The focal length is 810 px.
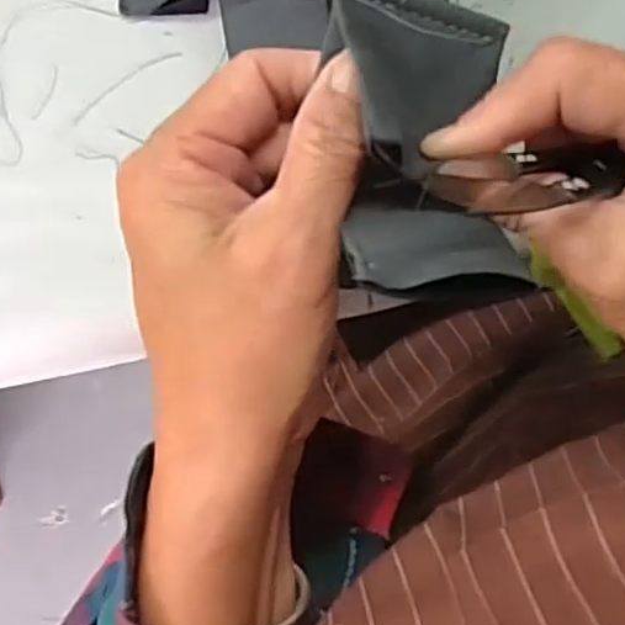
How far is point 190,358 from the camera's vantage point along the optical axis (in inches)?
7.98

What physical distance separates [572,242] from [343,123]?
65mm

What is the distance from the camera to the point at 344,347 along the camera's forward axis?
1.386ft

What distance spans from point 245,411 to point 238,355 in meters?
0.01

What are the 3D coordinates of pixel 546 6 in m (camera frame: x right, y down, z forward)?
(0.100, -0.130, 0.322)

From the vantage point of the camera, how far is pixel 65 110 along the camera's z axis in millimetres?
364

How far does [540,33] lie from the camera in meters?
0.32

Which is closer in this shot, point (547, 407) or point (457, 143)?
point (457, 143)

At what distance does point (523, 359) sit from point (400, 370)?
0.07 metres

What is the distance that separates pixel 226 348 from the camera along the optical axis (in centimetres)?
19.8

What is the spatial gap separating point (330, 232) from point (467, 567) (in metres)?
0.09

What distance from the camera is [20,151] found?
36.8 centimetres

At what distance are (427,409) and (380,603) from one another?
15.9 cm

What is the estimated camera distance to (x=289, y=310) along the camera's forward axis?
195 millimetres

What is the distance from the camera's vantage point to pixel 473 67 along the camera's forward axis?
0.661ft

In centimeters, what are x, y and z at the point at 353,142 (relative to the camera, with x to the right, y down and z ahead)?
(1.1, -4.3, 20.0)

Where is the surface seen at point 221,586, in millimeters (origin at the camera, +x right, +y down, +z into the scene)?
(-22, 70, 223)

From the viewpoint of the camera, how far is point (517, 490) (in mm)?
239

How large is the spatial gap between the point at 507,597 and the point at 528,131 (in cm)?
11.4
